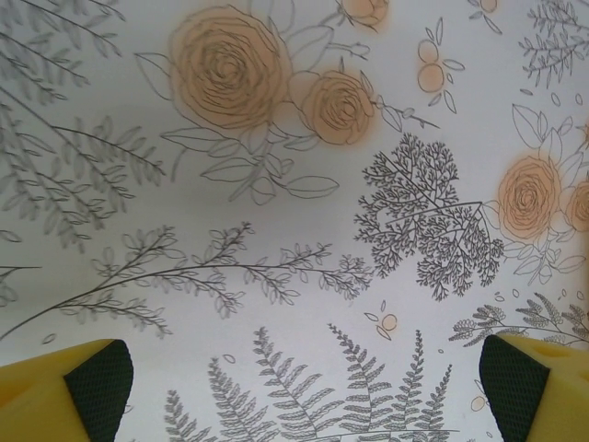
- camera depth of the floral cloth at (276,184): 5.1 inches
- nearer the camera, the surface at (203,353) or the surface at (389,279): the surface at (203,353)
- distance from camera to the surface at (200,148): 4.7 inches
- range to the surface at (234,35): 4.6 inches
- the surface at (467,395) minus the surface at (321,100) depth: 1.7 inches
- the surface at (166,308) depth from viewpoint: 4.8 inches
